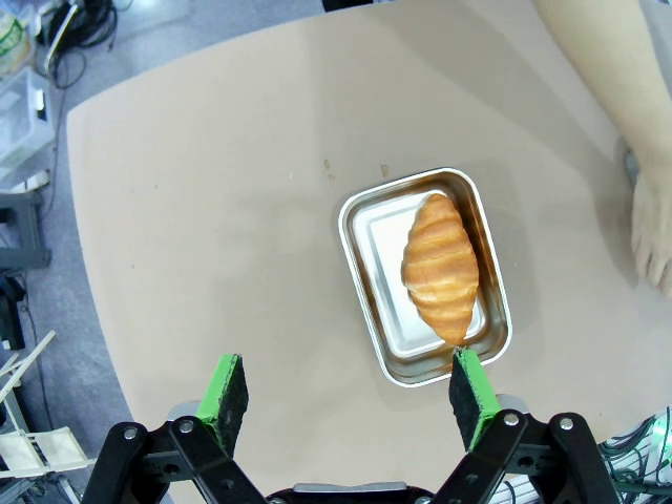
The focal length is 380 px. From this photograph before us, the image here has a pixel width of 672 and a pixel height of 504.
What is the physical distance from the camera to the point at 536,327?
374 millimetres

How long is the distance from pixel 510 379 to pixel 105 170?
0.526m

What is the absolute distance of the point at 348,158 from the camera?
0.370m

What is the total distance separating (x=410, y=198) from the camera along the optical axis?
1.185 ft

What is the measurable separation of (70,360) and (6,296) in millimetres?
464

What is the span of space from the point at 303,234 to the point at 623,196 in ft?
1.227

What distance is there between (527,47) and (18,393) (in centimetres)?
229.8

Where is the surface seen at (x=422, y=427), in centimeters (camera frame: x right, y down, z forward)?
(9.8, 19.3, 39.2)

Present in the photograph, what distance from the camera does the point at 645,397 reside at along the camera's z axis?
0.374m

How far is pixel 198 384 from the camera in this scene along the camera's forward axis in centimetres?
40.2

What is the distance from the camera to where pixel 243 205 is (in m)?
0.380

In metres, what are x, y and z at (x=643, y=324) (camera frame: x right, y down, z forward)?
(0.391, 0.087, 0.366)

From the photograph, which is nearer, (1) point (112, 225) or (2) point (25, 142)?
(1) point (112, 225)

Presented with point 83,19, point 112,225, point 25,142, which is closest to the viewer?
point 112,225

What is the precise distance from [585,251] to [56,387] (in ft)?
6.311

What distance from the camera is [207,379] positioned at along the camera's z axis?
1.314 ft

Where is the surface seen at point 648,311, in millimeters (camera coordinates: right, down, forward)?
(398, 70, 364)

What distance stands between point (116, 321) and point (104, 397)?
1.251m

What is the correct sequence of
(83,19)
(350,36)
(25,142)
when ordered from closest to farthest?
(350,36) < (25,142) < (83,19)

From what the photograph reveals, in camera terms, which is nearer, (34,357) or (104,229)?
(104,229)

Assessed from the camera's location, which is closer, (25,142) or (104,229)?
(104,229)

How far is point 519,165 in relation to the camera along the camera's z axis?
0.360 m

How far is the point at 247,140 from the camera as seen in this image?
0.374 m
